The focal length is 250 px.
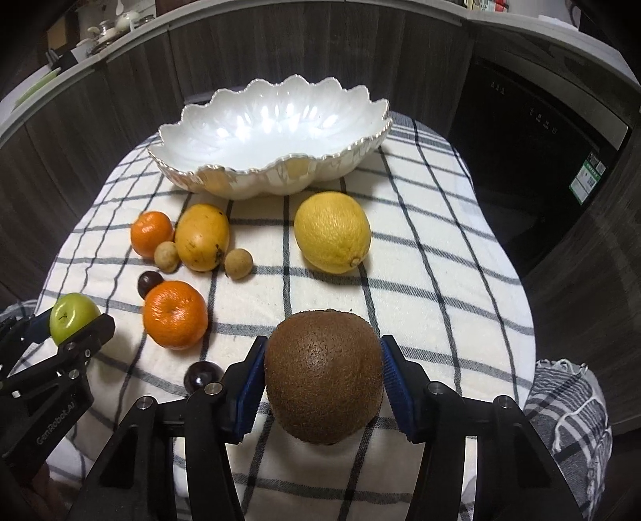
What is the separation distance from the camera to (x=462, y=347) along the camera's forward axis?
0.160 m

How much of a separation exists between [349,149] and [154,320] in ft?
0.612

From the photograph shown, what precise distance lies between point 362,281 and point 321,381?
0.115 meters

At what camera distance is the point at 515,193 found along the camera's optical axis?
0.400 meters

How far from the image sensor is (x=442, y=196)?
0.817 feet

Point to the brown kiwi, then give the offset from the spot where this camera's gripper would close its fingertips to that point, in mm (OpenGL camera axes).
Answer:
(323, 375), offset (-1, 1, 45)

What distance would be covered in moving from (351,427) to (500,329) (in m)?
0.161

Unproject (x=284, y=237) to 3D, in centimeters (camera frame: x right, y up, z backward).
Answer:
(-3.5, 3.4, -21.3)

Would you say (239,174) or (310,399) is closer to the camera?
(310,399)

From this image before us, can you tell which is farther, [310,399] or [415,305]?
[415,305]

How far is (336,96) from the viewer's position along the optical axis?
29.1 cm

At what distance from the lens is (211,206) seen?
0.194m

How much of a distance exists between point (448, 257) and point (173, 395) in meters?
0.249

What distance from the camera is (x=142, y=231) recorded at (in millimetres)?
175

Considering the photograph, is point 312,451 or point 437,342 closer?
point 312,451

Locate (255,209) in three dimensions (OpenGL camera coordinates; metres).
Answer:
(-0.067, 0.066, -0.232)

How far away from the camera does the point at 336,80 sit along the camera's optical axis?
285 millimetres

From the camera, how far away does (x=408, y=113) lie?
686mm
